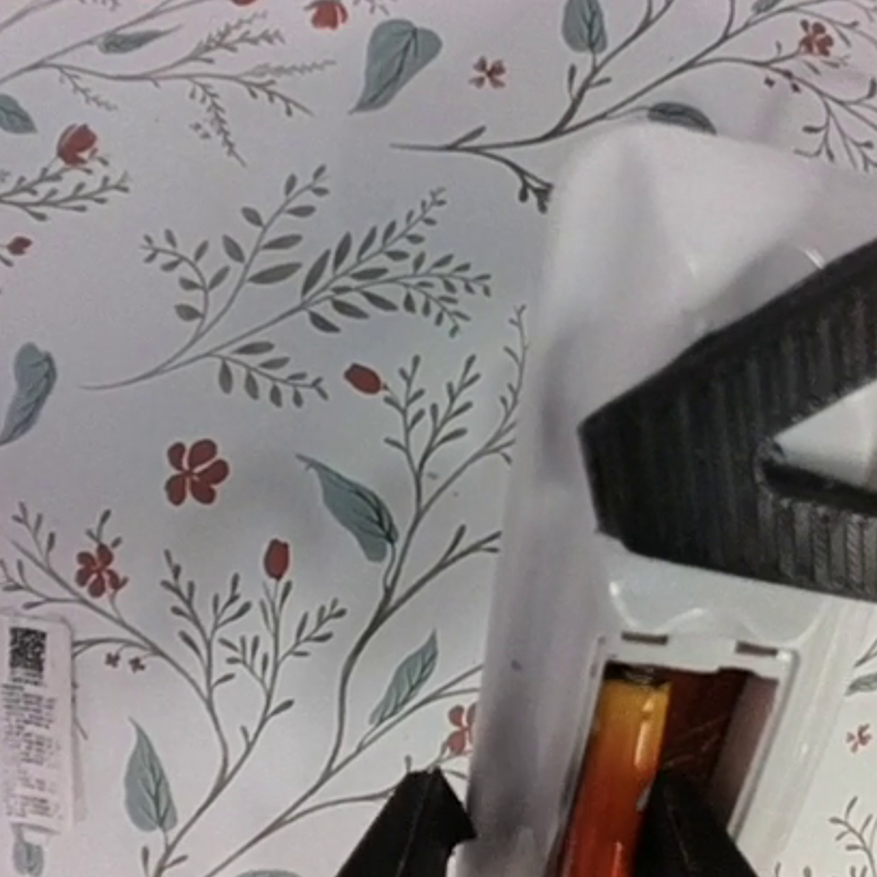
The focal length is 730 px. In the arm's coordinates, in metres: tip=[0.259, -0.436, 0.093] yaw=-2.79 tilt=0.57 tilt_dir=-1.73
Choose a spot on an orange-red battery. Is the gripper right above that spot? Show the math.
Orange-red battery: at (615, 804)
Going straight down, the gripper lands at: (546, 807)
Offset right in the picture ≈ 0.005 m
Offset up in the picture ≈ 0.005 m
Picture right, in the arm's axes = (cos(yaw), sin(yaw)) = (cos(-2.79), sin(-2.79)) = (-0.939, -0.344)
Picture up, in the arm's axes = (-sin(yaw), cos(yaw)) = (0.344, -0.939)
Move = offset right * picture right + offset up * picture up = 0.005 * (-0.939, -0.344) + 0.005 * (0.344, -0.939) = (-0.003, -0.006) m
Goal = tip + move = (0.259, -0.436) + (-0.003, -0.006) = (0.256, -0.442) m
Distance to move = sqrt((-0.003)^2 + (-0.006)^2) = 0.007 m
Lined up (within 0.02 m)? 0.007 < 0.02, so yes
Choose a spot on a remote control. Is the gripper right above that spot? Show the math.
Remote control: at (723, 246)
Going straight down, the gripper lands at: (546, 807)
Offset right in the picture ≈ 0.010 m
Offset up in the picture ≈ 0.070 m
Picture right, in the arm's axes = (cos(yaw), sin(yaw)) = (cos(-2.79), sin(-2.79)) = (-0.939, -0.344)
Picture up, in the arm's axes = (-sin(yaw), cos(yaw)) = (0.344, -0.939)
Move = offset right * picture right + offset up * picture up = 0.010 * (-0.939, -0.344) + 0.070 * (0.344, -0.939) = (0.015, -0.069) m
Goal = tip + move = (0.259, -0.436) + (0.015, -0.069) = (0.274, -0.505) m
Distance to move = sqrt(0.015^2 + (-0.069)^2) = 0.071 m
Lined up (within 0.02 m)? 0.071 >= 0.02, so no
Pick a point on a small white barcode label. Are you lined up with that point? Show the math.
Small white barcode label: at (31, 714)
Going straight down, the gripper lands at: (546, 807)
Offset right in the picture ≈ -0.110 m
Offset up in the picture ≈ -0.017 m, ignoring height (the point only appears above the landing spot because of the viewpoint)
Picture right, in the arm's axes = (cos(yaw), sin(yaw)) = (cos(-2.79), sin(-2.79)) = (-0.939, -0.344)
Picture up, in the arm's axes = (-sin(yaw), cos(yaw)) = (0.344, -0.939)
Move = offset right * picture right + offset up * picture up = -0.110 * (-0.939, -0.344) + (-0.017) * (0.344, -0.939) = (0.097, 0.054) m
Goal = tip + move = (0.259, -0.436) + (0.097, 0.054) = (0.356, -0.382) m
Distance to move = sqrt(0.097^2 + 0.054^2) = 0.111 m
Lined up (within 0.02 m)? 0.111 >= 0.02, so no
